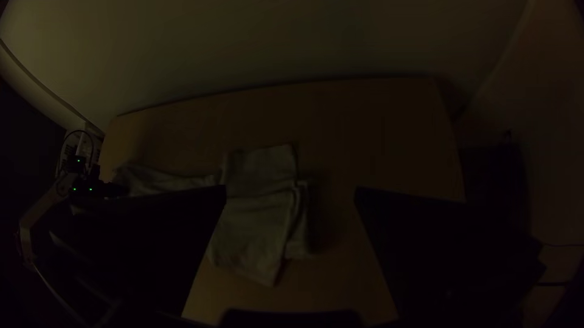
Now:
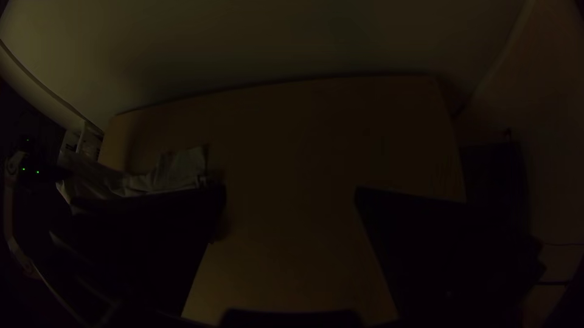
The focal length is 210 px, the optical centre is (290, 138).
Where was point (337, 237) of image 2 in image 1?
[337, 237]
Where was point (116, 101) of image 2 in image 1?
[118, 101]
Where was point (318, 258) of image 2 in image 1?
[319, 258]
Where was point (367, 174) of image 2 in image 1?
[367, 175]
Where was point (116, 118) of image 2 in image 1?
[118, 119]
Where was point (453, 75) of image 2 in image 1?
[453, 77]
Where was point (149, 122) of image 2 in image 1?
[151, 123]
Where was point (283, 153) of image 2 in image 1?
[284, 155]
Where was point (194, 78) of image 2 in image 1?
[197, 79]
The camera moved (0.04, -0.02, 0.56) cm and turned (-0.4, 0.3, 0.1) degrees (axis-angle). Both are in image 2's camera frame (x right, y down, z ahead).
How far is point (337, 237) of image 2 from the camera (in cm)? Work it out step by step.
In image 1: (337, 237)
Lens distortion: too large to triangulate
Estimated depth ≈ 34.7 cm
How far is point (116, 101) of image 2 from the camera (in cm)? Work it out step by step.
In image 1: (118, 101)
Lens distortion: too large to triangulate
Estimated depth ≈ 60.4 cm
